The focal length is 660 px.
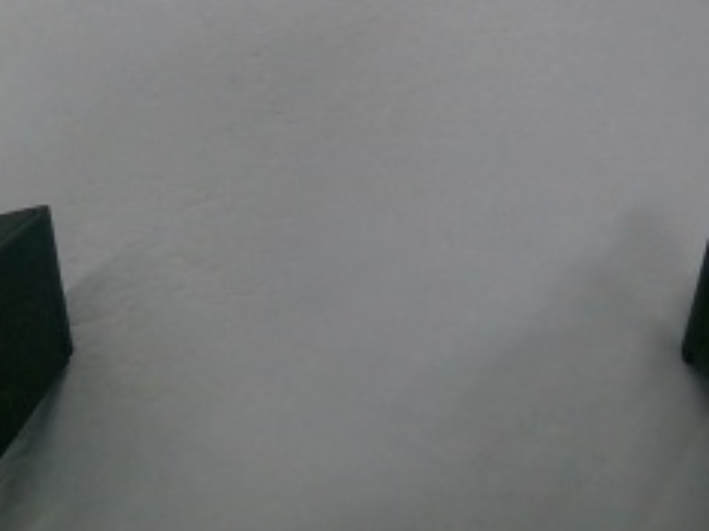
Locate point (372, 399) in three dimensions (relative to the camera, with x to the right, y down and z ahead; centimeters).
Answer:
(0.3, 2.0, 9.6)

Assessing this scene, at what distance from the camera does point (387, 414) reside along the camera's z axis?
0.10 metres

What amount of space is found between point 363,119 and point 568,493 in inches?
2.69

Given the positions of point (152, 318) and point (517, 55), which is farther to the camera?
point (517, 55)

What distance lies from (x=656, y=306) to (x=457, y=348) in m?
0.03

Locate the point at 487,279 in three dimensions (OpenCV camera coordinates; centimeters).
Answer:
(2.1, 0.2, 10.5)

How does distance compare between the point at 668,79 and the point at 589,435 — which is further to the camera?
the point at 668,79

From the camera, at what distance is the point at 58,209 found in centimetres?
10.5

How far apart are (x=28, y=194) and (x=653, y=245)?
10.3cm

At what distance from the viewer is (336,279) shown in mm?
103

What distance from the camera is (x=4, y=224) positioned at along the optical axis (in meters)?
0.08

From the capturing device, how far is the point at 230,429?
0.09 metres

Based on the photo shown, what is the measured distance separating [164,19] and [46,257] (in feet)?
0.20

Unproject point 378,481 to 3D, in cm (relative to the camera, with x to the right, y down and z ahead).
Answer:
(0.3, 3.0, 9.2)

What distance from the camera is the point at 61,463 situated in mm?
90

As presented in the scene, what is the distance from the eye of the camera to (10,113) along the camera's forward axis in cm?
11.2

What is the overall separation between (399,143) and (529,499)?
0.06 meters

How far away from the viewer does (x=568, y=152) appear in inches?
4.55

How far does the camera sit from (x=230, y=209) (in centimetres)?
10.7
